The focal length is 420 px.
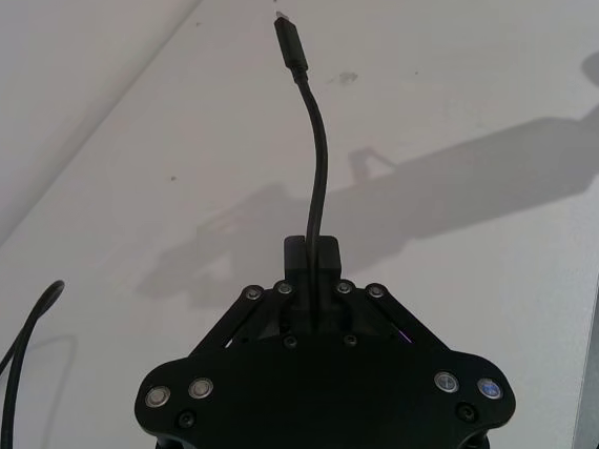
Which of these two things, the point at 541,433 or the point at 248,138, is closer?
the point at 541,433

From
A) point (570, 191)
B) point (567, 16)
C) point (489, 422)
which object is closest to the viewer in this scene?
point (489, 422)

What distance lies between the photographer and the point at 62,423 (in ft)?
1.022

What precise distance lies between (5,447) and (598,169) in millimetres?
505

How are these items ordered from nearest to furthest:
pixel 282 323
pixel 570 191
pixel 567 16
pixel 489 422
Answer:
pixel 489 422
pixel 282 323
pixel 570 191
pixel 567 16

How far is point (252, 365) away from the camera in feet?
0.361

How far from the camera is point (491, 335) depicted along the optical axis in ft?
0.900

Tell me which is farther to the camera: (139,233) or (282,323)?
(139,233)

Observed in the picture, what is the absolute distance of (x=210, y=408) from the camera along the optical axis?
0.326 ft

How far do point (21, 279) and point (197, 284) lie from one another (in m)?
0.195

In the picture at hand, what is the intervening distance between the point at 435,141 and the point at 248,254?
207mm

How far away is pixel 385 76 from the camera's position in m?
0.467

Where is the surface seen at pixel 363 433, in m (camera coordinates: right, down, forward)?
(0.014, 0.048, 0.094)

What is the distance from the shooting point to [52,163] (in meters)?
0.503

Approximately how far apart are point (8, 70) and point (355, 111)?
38.8cm

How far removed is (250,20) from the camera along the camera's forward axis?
1.988 ft

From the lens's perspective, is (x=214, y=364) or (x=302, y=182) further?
(x=302, y=182)

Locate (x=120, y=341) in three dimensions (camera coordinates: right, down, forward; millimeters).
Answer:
(-150, 97, 344)

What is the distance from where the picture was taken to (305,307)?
0.148 meters

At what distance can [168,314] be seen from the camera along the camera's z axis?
1.137ft

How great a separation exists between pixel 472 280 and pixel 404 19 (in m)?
0.370

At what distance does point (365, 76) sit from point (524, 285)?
0.294 metres

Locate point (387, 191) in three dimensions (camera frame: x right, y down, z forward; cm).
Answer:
(7.8, -2.9, 37.1)
